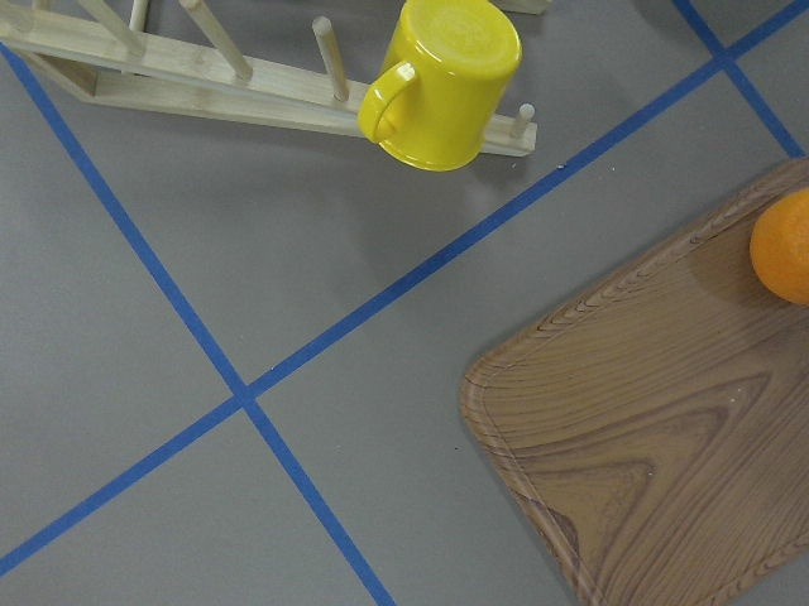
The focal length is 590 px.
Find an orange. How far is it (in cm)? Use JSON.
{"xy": [784, 246], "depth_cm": 34.1}
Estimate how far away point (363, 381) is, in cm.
39.6
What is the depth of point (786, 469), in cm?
38.1
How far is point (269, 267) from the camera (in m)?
0.400
